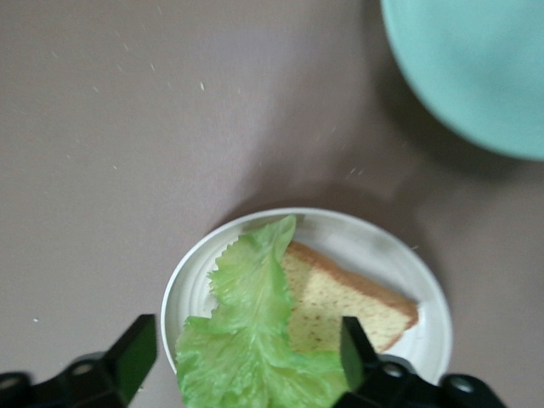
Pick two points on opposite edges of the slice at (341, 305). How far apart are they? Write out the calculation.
True size ≈ 6.1 cm
Endpoints: (318, 350), (358, 274)
Size in pixels = √((358 − 318)² + (350 − 274)²) = 86 px
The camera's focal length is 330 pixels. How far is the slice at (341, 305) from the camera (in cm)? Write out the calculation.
Distance from the camera = focal length × true size / size in pixels = 330 × 6.1 / 86 = 23.4 cm
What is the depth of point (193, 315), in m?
0.233
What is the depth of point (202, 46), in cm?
20.4
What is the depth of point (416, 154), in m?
0.206
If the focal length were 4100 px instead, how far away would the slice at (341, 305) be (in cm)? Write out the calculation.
Distance from the camera = focal length × true size / size in pixels = 4100 × 6.1 / 86 = 290.8 cm
